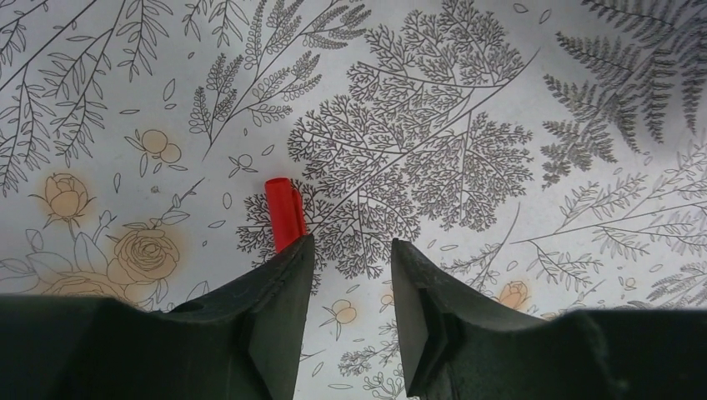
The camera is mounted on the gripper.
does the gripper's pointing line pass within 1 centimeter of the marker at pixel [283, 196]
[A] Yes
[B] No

B

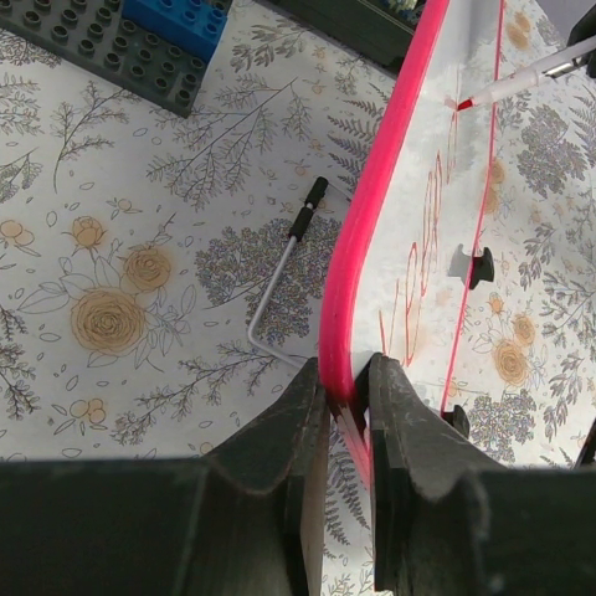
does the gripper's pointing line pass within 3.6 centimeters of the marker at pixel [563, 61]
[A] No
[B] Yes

A

